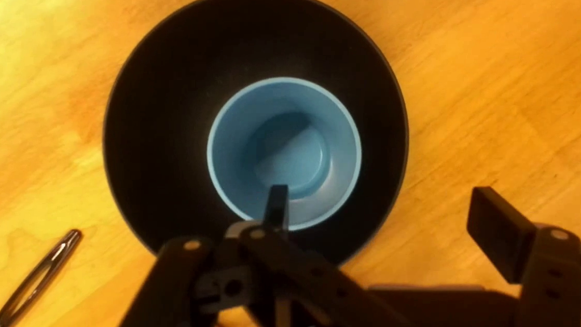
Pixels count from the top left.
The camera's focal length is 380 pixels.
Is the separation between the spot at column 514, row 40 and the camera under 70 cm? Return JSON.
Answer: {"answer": true}
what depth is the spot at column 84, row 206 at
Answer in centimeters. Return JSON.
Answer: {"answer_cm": 28.2}
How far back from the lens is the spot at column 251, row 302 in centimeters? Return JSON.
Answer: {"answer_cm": 11.9}
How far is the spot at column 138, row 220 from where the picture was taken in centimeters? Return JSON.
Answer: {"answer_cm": 21.9}
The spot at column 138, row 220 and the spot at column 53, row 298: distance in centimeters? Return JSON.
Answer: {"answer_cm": 12.4}
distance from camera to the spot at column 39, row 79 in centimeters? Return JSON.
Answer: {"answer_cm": 28.2}
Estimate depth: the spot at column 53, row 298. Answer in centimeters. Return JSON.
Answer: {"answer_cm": 28.3}
